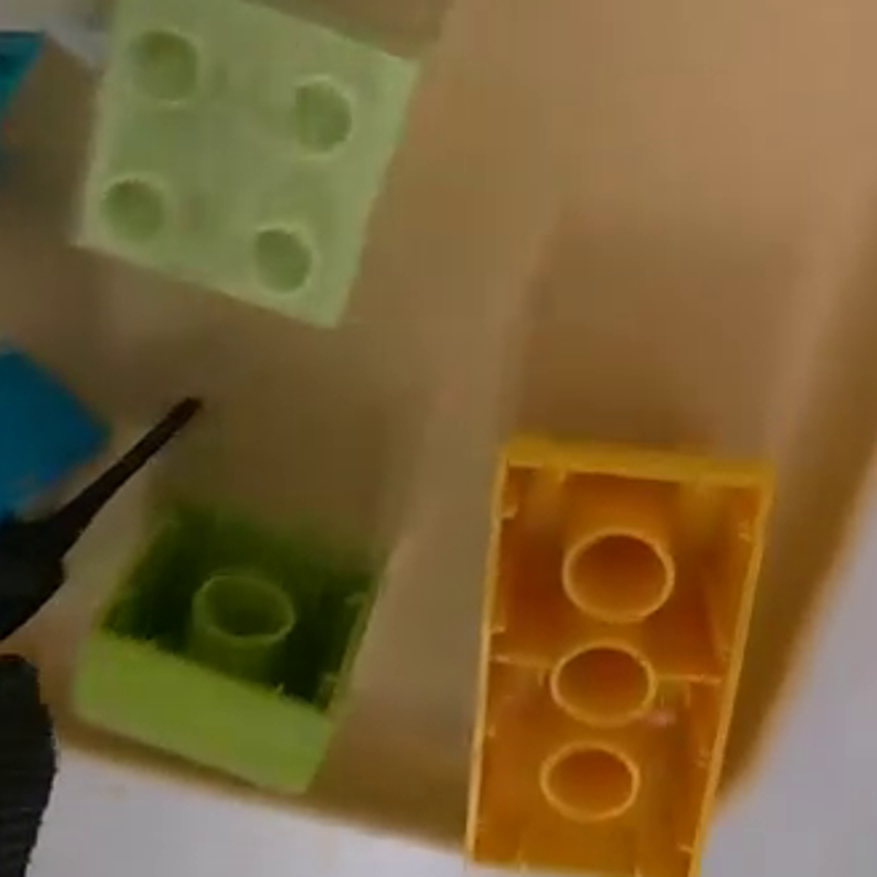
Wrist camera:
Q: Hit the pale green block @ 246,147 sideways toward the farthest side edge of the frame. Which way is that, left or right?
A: right
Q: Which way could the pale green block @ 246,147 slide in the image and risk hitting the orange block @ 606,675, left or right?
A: right
